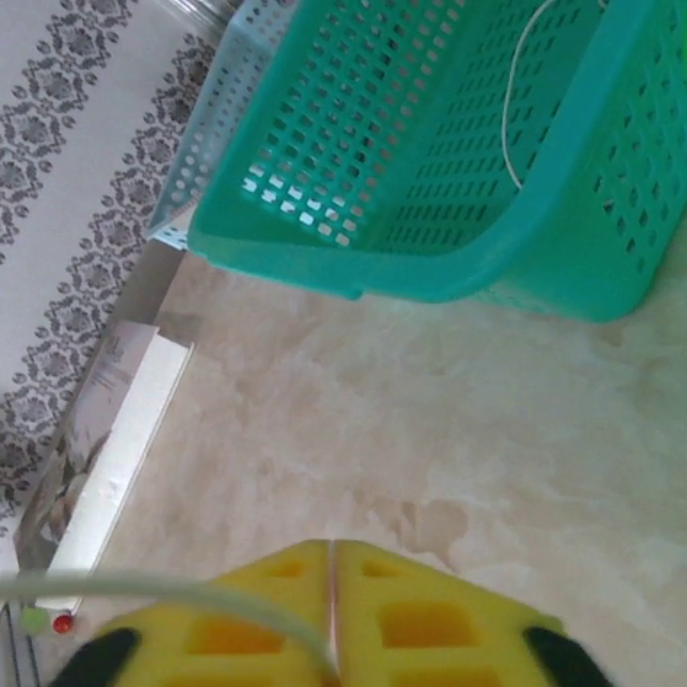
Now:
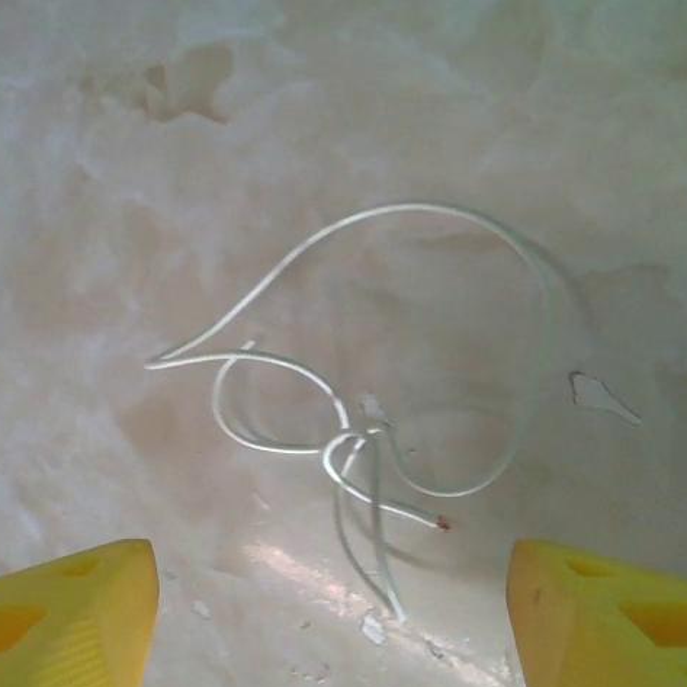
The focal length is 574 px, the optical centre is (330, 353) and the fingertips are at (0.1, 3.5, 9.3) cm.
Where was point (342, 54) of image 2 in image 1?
[553, 554]
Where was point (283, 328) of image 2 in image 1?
out of view
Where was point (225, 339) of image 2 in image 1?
out of view
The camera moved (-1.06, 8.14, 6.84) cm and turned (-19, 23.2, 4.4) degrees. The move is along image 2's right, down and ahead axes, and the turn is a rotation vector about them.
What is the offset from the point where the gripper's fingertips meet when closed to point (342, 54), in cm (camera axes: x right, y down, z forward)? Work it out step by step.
Same point in image 1: (553, 554)
Lens distortion: small
With the camera's turn undone = (553, 554) rotated by (19, -23.2, -4.4) degrees = (310, 340)
Parallax in y = 340 - 54 = 286 px
Pixels from centre = 340 - 353 = -13 px
Depth = (focal length × move down - pixels from centre × move ahead) / parallax = (574 × 8.14 - (-13) × 6.84) / 286 = (4672.36 - (-88.92)) / 286 = 4761.28 / 286 = 16.6 cm
Right of the camera = (x - centre x) × depth / focal length = (342 - 330) × 16.6 / 574 = 0.3 cm
Down from the camera = (y - centre y) × depth / focal length = (54 - 353) × 16.6 / 574 = -8.6 cm
Offset = (right, down, depth) - fingertips = (0.3, -8.6, 16.6) - (0.1, 3.5, 9.3) = (0.2, -12.1, 7.3) cm
Would the fingertips close on that exact spot? no
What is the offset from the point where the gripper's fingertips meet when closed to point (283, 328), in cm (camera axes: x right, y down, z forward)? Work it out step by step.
Same point in image 1: out of view, so can't triangulate
Estimated depth ≈ 16.3 cm
Right of the camera = (x - centre x) × depth / focal length = (283 - 330) × 16.3 / 574 = -1.3 cm
Down from the camera = (y - centre y) × depth / focal length = (328 - 353) × 16.3 / 574 = -0.7 cm
Offset = (right, down, depth) - fingertips = (-1.3, -0.7, 16.3) - (0.1, 3.5, 9.3) = (-1.4, -4.2, 7.0) cm
Would the fingertips close on that exact spot? no
